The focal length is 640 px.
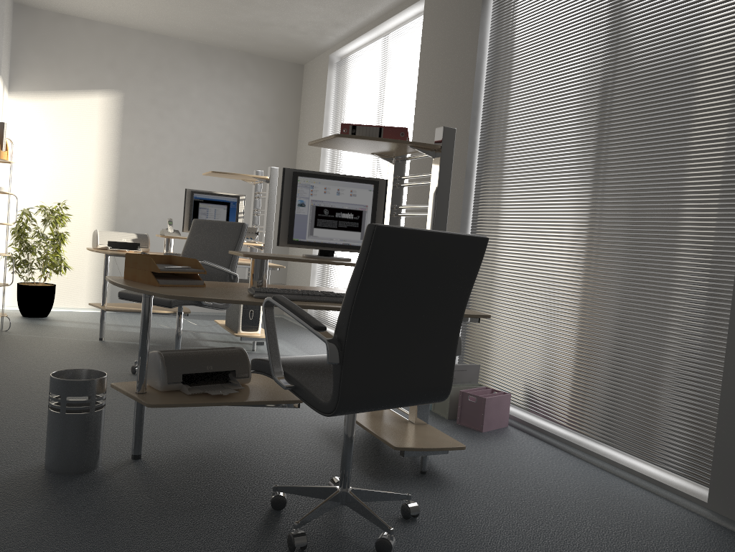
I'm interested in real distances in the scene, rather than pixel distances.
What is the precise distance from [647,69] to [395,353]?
209 cm

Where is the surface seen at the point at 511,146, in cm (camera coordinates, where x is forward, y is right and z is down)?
(401, 91, -82)

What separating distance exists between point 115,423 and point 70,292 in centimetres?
402

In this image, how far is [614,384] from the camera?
3.16 meters

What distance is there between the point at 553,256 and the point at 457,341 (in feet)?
5.43

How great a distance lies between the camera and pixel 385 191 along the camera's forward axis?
3157 millimetres

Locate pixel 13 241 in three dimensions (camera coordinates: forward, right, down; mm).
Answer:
(5830, -3245, -319)

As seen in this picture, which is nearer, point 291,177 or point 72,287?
point 291,177

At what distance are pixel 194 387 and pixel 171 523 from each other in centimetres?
74

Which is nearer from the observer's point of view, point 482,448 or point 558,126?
point 482,448

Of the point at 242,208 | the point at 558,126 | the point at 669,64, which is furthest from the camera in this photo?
the point at 242,208

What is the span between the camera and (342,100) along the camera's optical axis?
6.80 m

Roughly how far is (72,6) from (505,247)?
16.1ft

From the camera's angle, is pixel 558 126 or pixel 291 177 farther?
pixel 558 126

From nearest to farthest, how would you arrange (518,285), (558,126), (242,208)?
(558,126), (518,285), (242,208)

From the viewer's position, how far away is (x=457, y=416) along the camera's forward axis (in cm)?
365

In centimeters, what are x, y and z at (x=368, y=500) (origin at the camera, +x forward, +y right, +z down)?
(228, 0, 80)

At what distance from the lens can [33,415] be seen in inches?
123

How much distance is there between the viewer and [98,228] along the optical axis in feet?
22.0

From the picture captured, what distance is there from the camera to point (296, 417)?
3496mm

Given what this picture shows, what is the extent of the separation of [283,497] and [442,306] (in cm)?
91

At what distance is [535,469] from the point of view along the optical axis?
2985 mm

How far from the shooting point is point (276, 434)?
3166 millimetres
